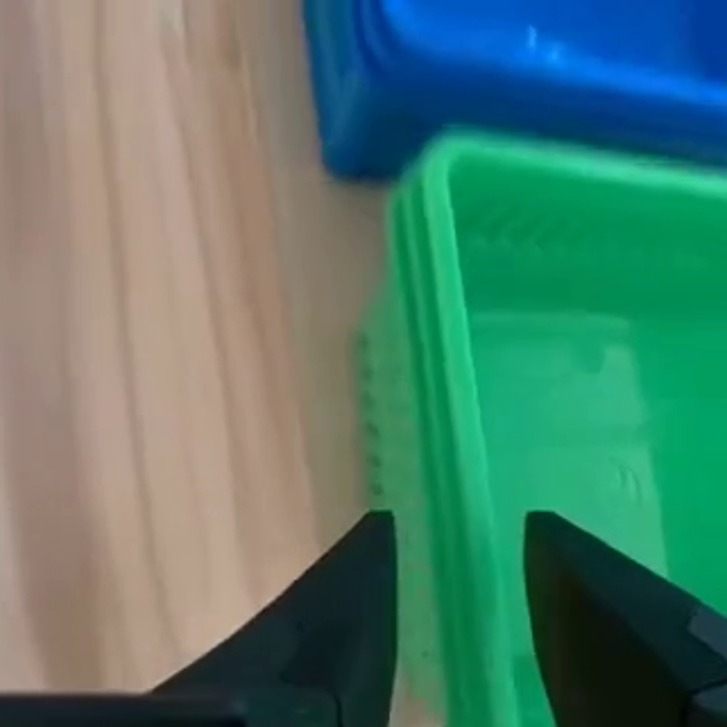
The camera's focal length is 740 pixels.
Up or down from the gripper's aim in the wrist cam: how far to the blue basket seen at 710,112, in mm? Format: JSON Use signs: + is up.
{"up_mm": 61}
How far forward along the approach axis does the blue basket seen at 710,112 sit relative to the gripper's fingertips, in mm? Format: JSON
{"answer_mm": 86}
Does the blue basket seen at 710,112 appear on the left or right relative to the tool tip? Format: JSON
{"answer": "right"}
